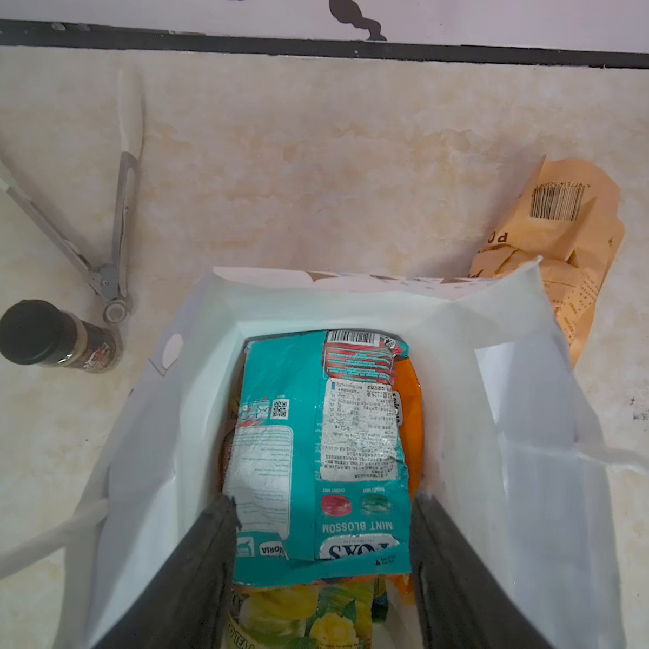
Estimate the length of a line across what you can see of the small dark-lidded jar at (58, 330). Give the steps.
Physical span ≈ 3.8 cm
Edge pixels: (55, 365), (61, 310)
Span in the image = √((61 − 55)² + (365 − 310)²) = 55 px
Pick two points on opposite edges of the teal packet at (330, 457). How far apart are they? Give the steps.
Physical span ≈ 11.2 cm
Edge pixels: (230, 459), (403, 456)
Span in the image = √((403 − 230)² + (459 − 456)²) = 173 px
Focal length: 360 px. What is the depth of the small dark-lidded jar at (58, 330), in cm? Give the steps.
Distance = focal length × physical span / span in the image = 360 × 3.8 / 55 = 24.9 cm
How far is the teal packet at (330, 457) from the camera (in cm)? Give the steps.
Distance = focal length × physical span / span in the image = 360 × 11.2 / 173 = 23.3 cm
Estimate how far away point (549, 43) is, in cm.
49.3
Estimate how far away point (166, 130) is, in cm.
39.2
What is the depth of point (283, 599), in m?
0.243
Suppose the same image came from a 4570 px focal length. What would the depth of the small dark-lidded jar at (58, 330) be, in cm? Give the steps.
Distance = focal length × physical span / span in the image = 4570 × 3.8 / 55 = 315.7 cm
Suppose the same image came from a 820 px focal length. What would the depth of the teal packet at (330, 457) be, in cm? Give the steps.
Distance = focal length × physical span / span in the image = 820 × 11.2 / 173 = 53.1 cm
